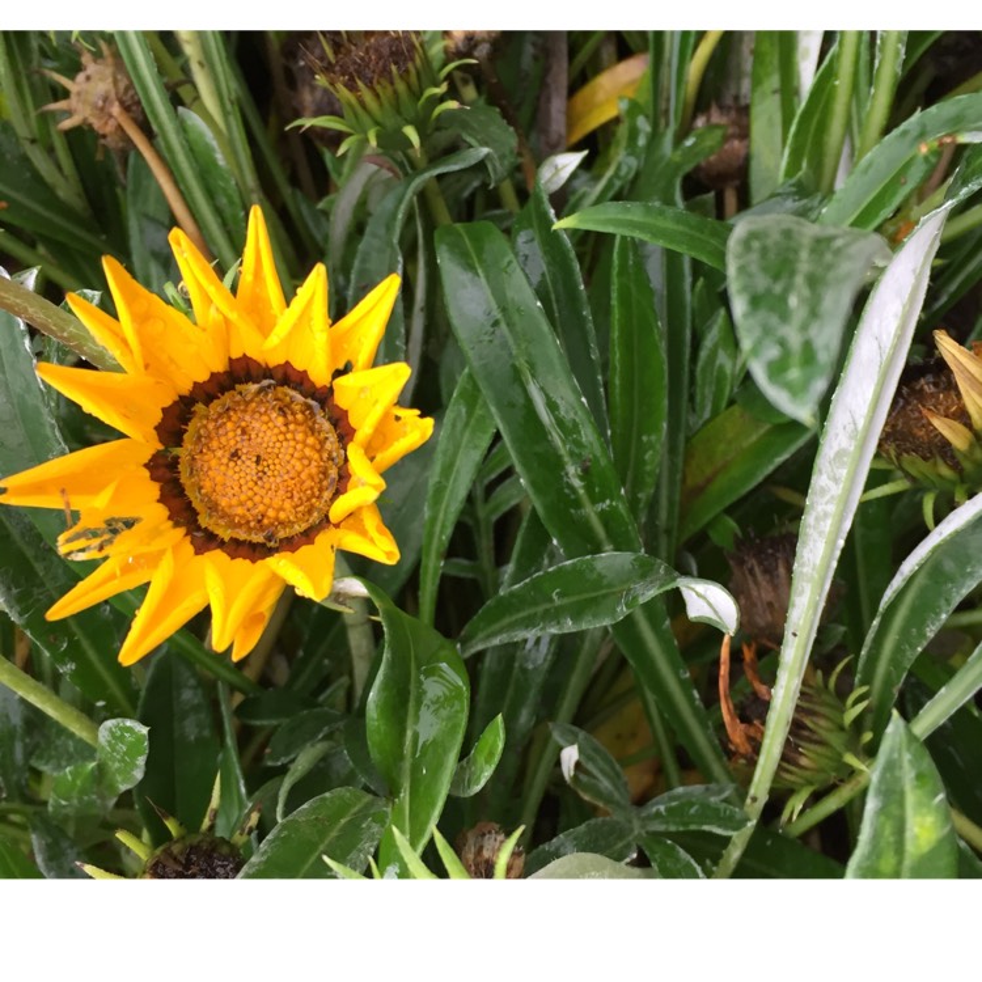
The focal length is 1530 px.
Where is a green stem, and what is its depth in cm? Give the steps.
Pixel: (174, 143)
Edge pixels: (122, 30), (229, 269)
Span in the image = √((229 - 122)² + (269 - 30)²) = 262 px
Actual span ≈ 5.1 cm
Distance from the camera = focal length × actual span / span in the image = 1530 × 5.1 / 262 = 29.8 cm
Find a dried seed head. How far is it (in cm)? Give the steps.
Pixel: (763, 584)
Edge pixels: (761, 642), (767, 536)
Span in the image = √((767 - 761)² + (642 - 536)²) = 106 px
Actual span ≈ 1.9 cm
Distance from the camera = focal length × actual span / span in the image = 1530 × 1.9 / 106 = 27.4 cm
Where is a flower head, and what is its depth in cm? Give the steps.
Pixel: (381, 88)
Edge pixels: (308, 55), (454, 108)
Span in the image = √((454 - 308)² + (108 - 55)²) = 155 px
Actual span ≈ 2.9 cm
Distance from the camera = focal length × actual span / span in the image = 1530 × 2.9 / 155 = 28.6 cm
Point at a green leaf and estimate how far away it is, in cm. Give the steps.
Pixel: (842, 483)
Edge pixels: (732, 866), (936, 211)
Span in the image = √((936 - 732)² + (866 - 211)²) = 686 px
Actual span ≈ 10.1 cm
Distance from the camera = focal length × actual span / span in the image = 1530 × 10.1 / 686 = 22.5 cm
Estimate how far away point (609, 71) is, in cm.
33.0
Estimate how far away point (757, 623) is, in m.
0.280
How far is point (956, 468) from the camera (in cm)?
26.2
